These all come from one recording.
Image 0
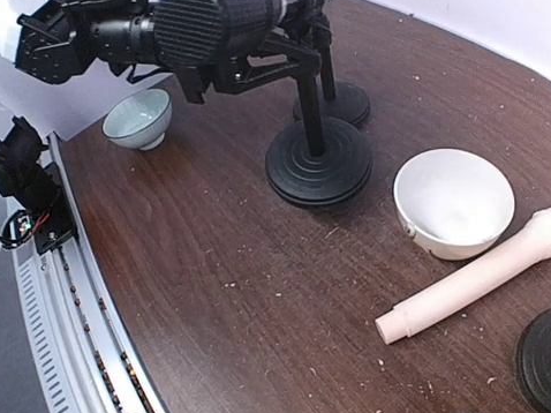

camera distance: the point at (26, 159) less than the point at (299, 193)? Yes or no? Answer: No
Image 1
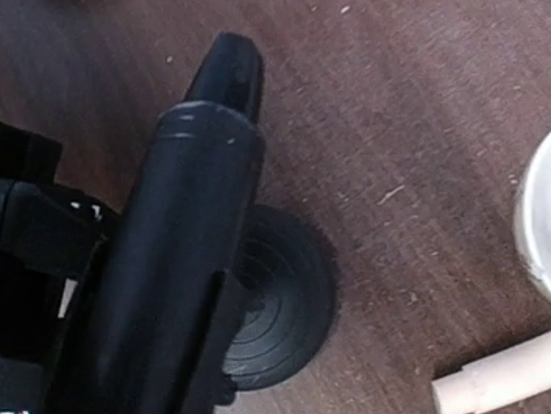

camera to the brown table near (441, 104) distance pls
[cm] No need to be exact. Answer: 33
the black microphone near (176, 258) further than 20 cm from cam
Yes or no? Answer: No
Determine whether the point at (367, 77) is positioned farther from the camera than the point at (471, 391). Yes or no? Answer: Yes
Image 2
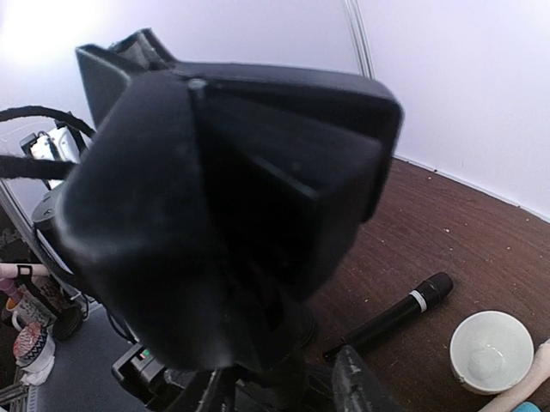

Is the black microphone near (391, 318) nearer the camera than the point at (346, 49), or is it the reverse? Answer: black microphone near (391, 318)
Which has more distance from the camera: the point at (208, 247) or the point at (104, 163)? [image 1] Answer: point at (104, 163)
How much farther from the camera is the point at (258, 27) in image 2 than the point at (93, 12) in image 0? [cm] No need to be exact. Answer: 35
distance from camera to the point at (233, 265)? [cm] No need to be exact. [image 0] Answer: 41
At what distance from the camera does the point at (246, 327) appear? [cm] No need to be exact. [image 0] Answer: 37
